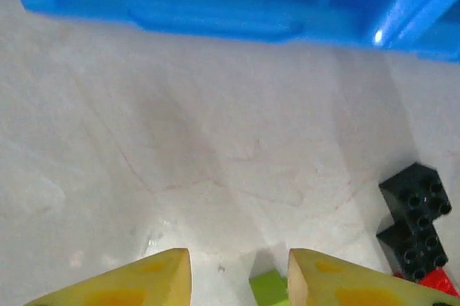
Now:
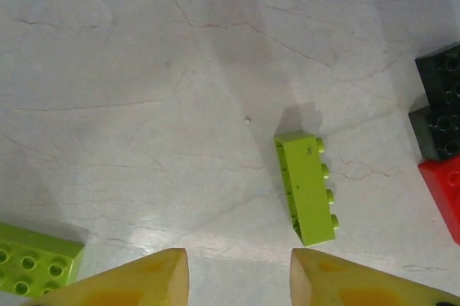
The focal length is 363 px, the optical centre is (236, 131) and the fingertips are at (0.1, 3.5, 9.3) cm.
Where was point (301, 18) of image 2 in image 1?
[264, 165]
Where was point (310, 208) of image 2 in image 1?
out of view
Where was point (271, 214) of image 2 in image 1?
out of view
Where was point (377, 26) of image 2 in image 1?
[339, 159]
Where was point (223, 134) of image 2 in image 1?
[198, 286]
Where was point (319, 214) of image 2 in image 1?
out of view
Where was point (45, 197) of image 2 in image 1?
out of view
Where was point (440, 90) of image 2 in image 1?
[403, 214]
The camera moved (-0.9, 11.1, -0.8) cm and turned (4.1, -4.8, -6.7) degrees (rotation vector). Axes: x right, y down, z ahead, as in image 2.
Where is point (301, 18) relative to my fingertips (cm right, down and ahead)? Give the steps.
In image 1: (264, 165)
Lens distortion: small
Corrected for the turn = (264, 165) rotated by (-4.1, 4.8, 6.7) degrees = (289, 197)
Shift in y = 197 - 18 = 179 px
Pixels from centre = 197 - 131 = 66 px
Depth = (focal length * move down - pixels from centre * move ahead) / shift = (363 * 11.1 - 66 * (-0.8)) / 179 = (4029.3 - (-52.8)) / 179 = 4082.1 / 179 = 22.8 cm
Right of the camera = (x - centre x) * depth / focal length = (301 - 236) * 22.8 / 363 = 4.1 cm
Down from the camera = (y - centre y) * depth / focal length = (18 - 131) * 22.8 / 363 = -7.1 cm
From the fingertips = (right, down, depth) - fingertips = (4.1, -7.1, 22.8) - (0.1, 3.5, 9.3) = (4.0, -10.6, 13.5) cm
Would closing now pinch that exact spot? no
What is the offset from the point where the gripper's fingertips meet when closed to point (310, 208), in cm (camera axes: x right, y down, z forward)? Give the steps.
In image 1: out of view, so can't triangulate
Estimated depth: about 20.8 cm
Right of the camera = (x - centre x) * depth / focal length = (310 - 236) * 20.8 / 363 = 4.2 cm
Down from the camera = (y - centre y) * depth / focal length = (208 - 131) * 20.8 / 363 = 4.4 cm
From the fingertips = (right, down, depth) - fingertips = (4.2, 4.4, 20.8) - (0.1, 3.5, 9.3) = (4.1, 0.9, 11.5) cm
Would closing now pinch that exact spot? no
